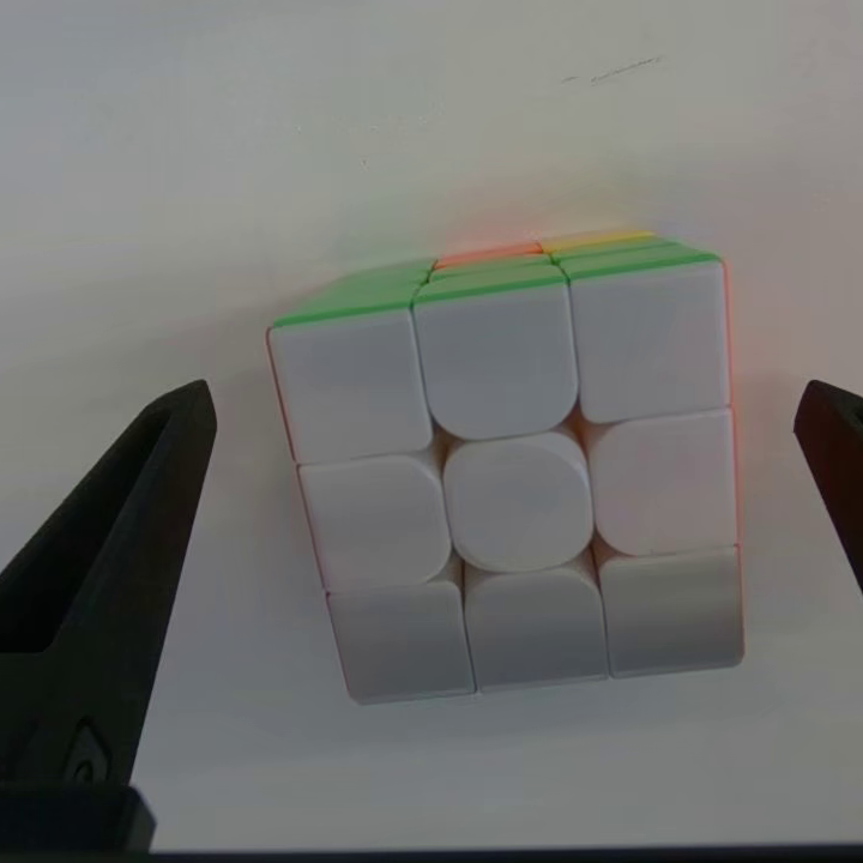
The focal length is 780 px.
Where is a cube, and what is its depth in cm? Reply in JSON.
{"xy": [533, 609], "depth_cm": 10.5}
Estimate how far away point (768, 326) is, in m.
0.146
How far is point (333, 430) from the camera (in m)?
0.098
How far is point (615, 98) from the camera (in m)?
0.135
